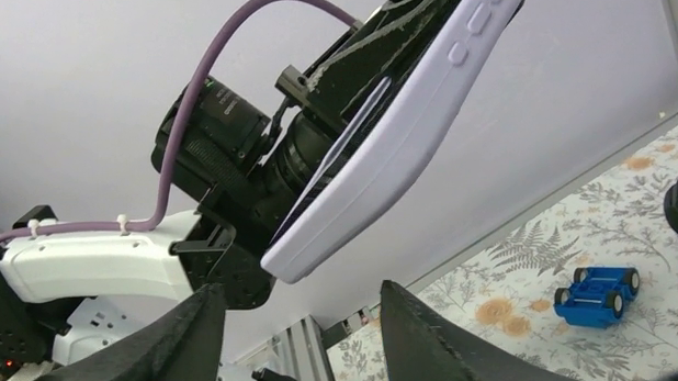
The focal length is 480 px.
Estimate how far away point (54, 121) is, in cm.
65.4
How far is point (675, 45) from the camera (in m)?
0.72
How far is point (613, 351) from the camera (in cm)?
46.2
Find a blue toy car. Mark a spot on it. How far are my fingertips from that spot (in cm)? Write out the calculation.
Where the fingertips would meet: pixel (300, 293), depth ~ 14.9 cm
Blue toy car: pixel (590, 303), depth ~ 47.6 cm
Forward = object depth - fingertip depth = 47.6 - 14.9 = 32.7 cm
Right of the fingertips ~ 29.2 cm
Down from the fingertips ~ 5.1 cm
Distance = sqrt(forward**2 + right**2 + down**2) = sqrt(32.7**2 + 29.2**2 + 5.1**2) = 44.1 cm
